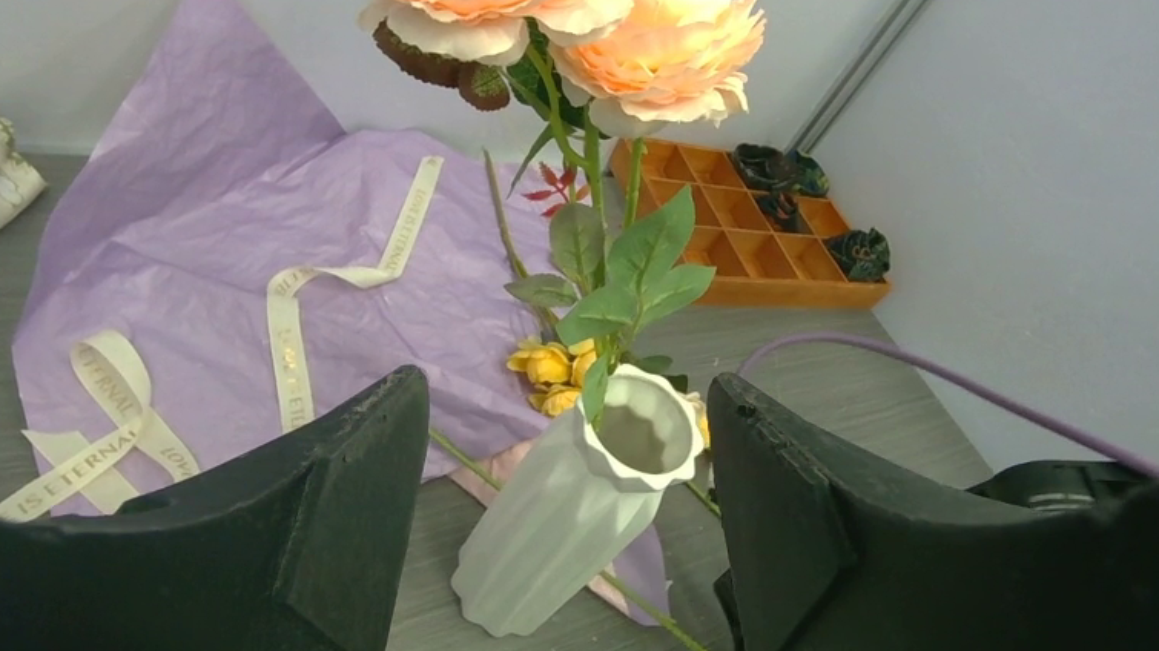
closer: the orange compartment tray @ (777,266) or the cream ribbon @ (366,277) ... cream ribbon
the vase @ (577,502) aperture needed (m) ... 0.072
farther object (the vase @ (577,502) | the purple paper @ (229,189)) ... purple paper
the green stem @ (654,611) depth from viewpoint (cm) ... 52.7
